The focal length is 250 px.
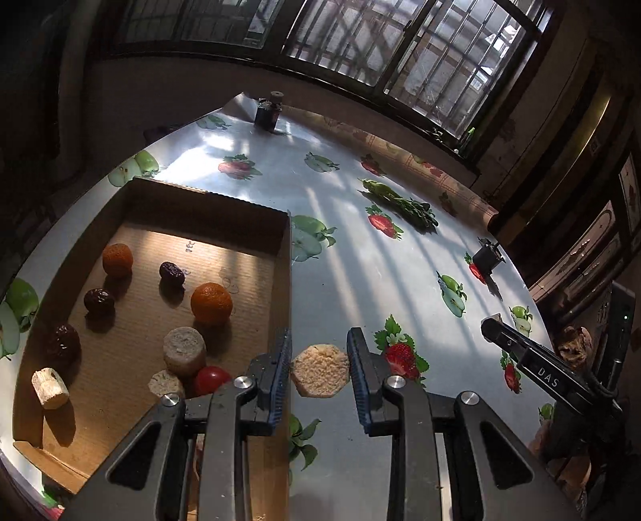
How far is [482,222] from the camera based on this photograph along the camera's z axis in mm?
678

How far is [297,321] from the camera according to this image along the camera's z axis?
22.8 cm

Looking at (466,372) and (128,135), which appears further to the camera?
(128,135)

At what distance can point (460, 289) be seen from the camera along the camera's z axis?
0.385m

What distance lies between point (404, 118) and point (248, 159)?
112.9 cm

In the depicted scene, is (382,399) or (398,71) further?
(398,71)

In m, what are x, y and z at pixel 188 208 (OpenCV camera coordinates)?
(-0.145, -0.068, 0.239)

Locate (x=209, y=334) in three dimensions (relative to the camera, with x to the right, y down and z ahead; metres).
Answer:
(-0.090, 0.052, 0.182)

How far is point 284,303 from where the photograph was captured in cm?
20.2

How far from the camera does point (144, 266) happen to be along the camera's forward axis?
190 mm

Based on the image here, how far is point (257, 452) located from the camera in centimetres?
13.8

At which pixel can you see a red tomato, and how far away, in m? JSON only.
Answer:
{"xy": [211, 379], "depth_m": 0.135}

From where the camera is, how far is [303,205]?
0.352 meters

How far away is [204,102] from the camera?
97.2 cm

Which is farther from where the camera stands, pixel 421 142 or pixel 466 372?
pixel 421 142

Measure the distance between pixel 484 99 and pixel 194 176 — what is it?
1.554m

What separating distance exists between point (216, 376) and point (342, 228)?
0.878ft

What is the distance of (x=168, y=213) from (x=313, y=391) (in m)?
0.247

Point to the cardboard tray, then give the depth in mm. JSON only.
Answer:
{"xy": [281, 280], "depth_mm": 224}
